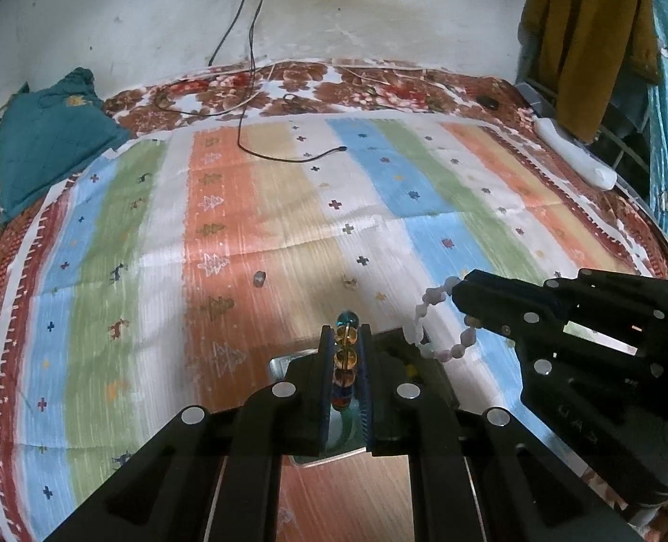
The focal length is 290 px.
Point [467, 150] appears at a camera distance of 644 millimetres.
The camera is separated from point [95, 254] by 334 millimetres.
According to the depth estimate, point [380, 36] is 784 millimetres from the camera.
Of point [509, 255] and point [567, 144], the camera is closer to point [509, 255].
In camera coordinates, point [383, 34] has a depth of 782 millimetres.
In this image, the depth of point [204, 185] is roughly 449 millimetres.
